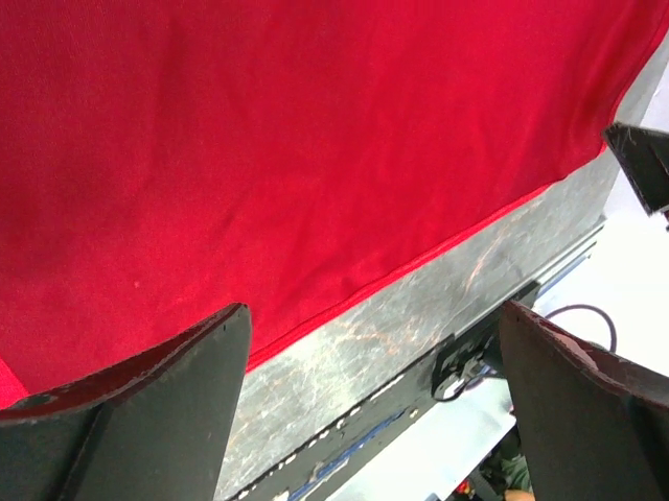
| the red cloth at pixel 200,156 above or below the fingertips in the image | above |
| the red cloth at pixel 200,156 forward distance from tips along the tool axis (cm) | 5.6 |
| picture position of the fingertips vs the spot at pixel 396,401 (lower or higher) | higher |
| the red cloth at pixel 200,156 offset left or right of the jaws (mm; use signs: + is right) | -65 |
